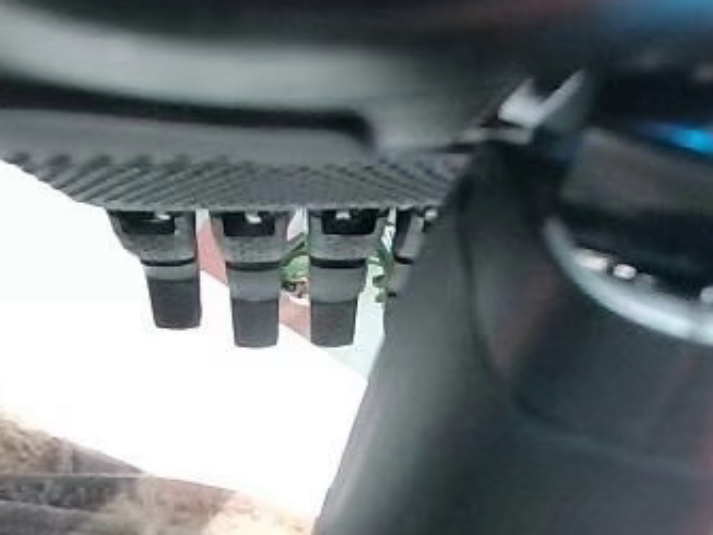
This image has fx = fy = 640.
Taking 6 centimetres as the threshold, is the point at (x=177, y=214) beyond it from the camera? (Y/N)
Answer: Y
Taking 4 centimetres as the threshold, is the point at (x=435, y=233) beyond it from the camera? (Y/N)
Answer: Y
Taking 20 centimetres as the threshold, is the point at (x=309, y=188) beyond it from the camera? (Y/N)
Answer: N
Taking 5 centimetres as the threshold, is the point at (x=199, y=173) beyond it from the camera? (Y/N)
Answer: Y
